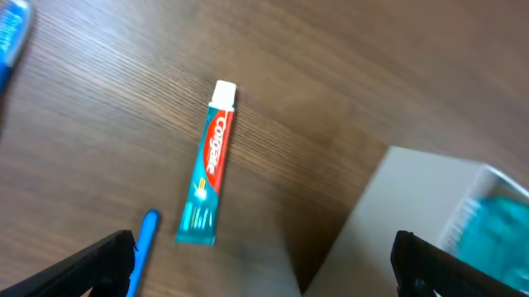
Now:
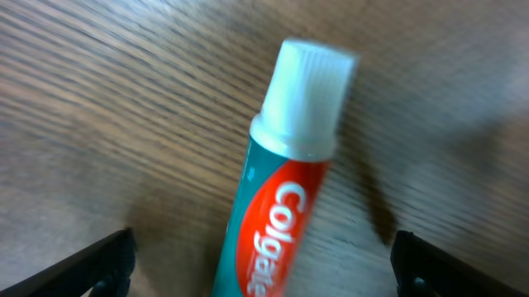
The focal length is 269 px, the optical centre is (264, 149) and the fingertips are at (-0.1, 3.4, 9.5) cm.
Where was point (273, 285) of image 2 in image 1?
[216, 164]
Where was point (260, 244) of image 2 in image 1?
[212, 143]
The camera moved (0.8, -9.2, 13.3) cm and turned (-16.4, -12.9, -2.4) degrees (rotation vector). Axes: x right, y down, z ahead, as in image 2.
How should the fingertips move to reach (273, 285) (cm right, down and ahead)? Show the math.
Match in image 1: (216, 164)
Lens distortion: small
With the camera's turn undone = (216, 164) rotated by (16.4, 12.9, 2.4) degrees = (278, 85)
Shift in y = 85 - 285 = -200 px
Pixels from centre = 85 - 149 = -64 px
Depth = (focal length * move down - pixels from centre * move ahead) / shift = (269 * (-9.2) - (-64) * 13.3) / (-200) = (-2474.8 - (-851.2)) / (-200) = -1623.6 / (-200) = 8.1 cm
Right of the camera = (x - centre x) * depth / focal length = (273 - 264) * 8.1 / 269 = 0.3 cm
Down from the camera = (y - centre y) * depth / focal length = (285 - 149) * 8.1 / 269 = 4.1 cm
From the fingertips = (right, down, depth) - fingertips = (0.3, 4.1, 8.1) - (-0.1, 3.4, 9.5) = (0.4, 0.7, -1.4) cm
Between the fingers? yes
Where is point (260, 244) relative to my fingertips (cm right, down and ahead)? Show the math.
Match in image 1: (212, 143)
Lens distortion: small
With the camera's turn undone = (212, 143) rotated by (16.4, 12.9, 2.4) degrees = (275, 63)
Shift in y = 63 - 244 = -181 px
Pixels from centre = 63 - 149 = -86 px
Depth = (focal length * move down - pixels from centre * move ahead) / shift = (269 * (-9.2) - (-86) * 13.3) / (-181) = (-2474.8 - (-1143.8)) / (-181) = -1331 / (-181) = 7.4 cm
Right of the camera = (x - centre x) * depth / focal length = (260 - 264) * 7.4 / 269 = -0.1 cm
Down from the camera = (y - centre y) * depth / focal length = (244 - 149) * 7.4 / 269 = 2.6 cm
From the fingertips = (right, down, depth) - fingertips = (-0.1, 2.6, 7.4) - (-0.1, 3.4, 9.5) = (0.0, -0.8, -2.1) cm
Between the fingers? maybe
